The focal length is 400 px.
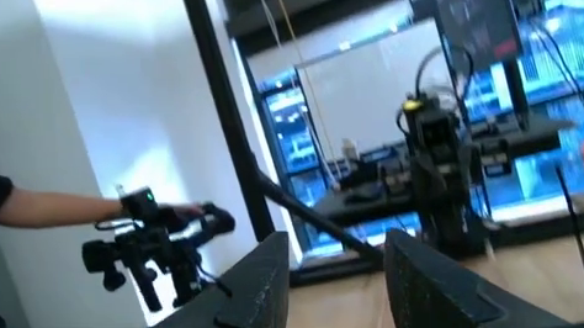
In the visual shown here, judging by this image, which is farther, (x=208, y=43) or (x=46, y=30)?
(x=46, y=30)

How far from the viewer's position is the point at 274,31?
3537 millimetres

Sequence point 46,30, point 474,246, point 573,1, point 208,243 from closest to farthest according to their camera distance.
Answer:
point 474,246
point 208,243
point 46,30
point 573,1

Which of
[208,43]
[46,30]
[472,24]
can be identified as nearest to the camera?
[208,43]

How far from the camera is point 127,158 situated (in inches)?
120.40

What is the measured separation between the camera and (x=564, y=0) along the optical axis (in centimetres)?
311.1

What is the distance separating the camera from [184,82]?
3456 mm

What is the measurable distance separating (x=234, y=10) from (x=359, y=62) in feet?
4.099

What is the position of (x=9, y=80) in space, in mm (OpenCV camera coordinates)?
(-1983, -581, 2846)

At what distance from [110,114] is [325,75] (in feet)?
5.485

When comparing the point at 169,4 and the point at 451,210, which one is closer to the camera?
the point at 451,210

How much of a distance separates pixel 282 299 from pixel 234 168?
76.5 centimetres

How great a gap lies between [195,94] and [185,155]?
1.759 ft

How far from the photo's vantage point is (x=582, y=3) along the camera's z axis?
10.105 feet

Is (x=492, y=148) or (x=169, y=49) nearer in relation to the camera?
(x=492, y=148)

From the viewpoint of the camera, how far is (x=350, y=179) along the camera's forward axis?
1390 millimetres

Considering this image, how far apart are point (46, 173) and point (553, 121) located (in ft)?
10.074

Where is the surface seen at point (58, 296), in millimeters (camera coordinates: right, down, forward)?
(-1767, 1003, 3008)

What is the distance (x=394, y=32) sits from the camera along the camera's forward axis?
3.078m

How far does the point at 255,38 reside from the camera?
3.584 metres

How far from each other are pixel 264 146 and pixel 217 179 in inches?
19.93

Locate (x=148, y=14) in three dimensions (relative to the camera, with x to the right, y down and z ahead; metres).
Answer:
(-1.229, -1.279, 3.490)

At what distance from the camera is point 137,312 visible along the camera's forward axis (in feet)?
9.315
